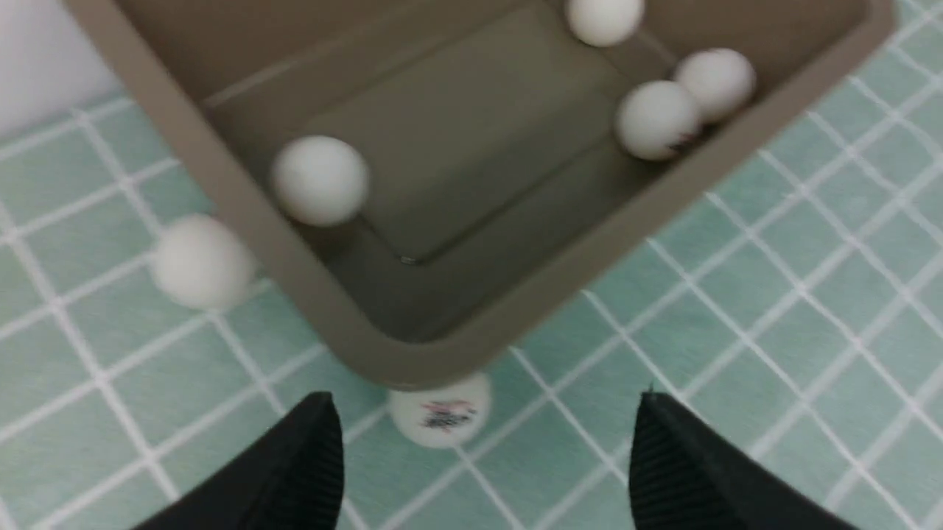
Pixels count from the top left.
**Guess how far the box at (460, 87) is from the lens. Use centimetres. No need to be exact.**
38

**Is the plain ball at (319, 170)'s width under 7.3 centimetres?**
Yes

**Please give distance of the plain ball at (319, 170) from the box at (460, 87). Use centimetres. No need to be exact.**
11

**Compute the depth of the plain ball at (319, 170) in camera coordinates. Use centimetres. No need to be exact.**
30

